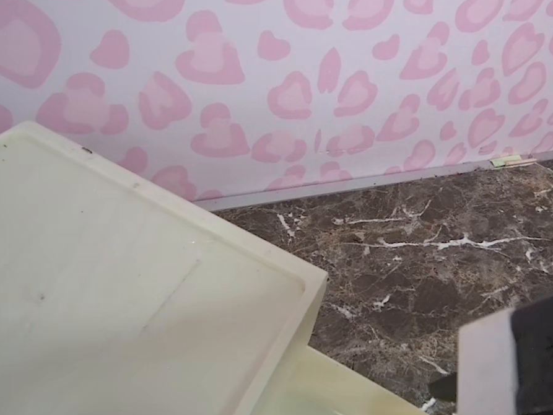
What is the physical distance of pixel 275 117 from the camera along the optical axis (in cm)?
52.8

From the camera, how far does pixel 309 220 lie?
545 mm

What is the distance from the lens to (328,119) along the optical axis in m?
0.55

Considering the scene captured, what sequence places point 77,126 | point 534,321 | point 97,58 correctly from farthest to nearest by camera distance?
point 77,126, point 97,58, point 534,321

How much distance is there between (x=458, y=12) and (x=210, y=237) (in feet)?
1.44

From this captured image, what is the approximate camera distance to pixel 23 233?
0.764ft

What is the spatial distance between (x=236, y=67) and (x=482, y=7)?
1.041 feet

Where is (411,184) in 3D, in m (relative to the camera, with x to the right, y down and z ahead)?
(0.208, -0.032, 0.609)

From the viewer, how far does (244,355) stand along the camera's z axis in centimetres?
19.4

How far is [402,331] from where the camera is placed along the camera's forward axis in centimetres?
44.4

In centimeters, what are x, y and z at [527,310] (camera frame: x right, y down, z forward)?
(6.1, 2.4, 9.1)

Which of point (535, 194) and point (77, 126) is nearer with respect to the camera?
point (77, 126)

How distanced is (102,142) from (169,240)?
0.30 meters

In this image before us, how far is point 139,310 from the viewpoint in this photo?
207 millimetres

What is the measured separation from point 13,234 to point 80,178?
0.04 m

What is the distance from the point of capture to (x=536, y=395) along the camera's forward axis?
79 mm

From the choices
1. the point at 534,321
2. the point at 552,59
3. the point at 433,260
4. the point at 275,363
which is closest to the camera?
the point at 534,321

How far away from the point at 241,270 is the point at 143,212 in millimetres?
63

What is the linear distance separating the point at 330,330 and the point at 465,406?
357mm

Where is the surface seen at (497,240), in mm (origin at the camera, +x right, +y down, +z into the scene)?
(317, 44, 544)

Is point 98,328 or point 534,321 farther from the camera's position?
point 98,328

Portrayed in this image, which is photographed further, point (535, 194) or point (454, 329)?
point (535, 194)

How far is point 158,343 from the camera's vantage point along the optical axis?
19.7 centimetres
